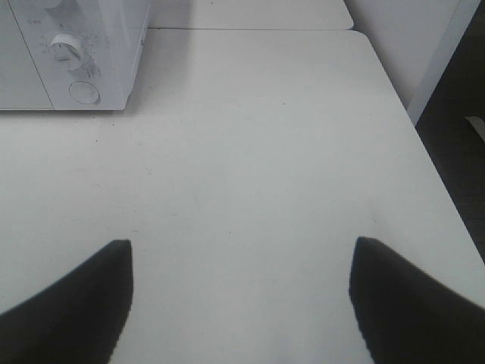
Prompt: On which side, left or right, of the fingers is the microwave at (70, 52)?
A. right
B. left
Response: B

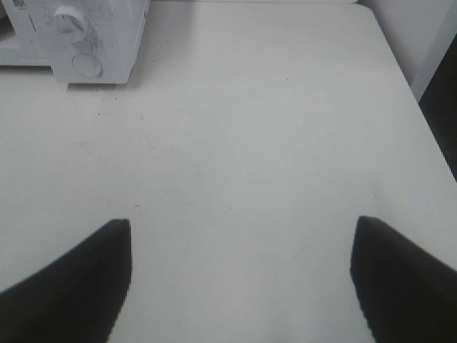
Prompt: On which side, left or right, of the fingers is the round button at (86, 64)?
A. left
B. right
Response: A

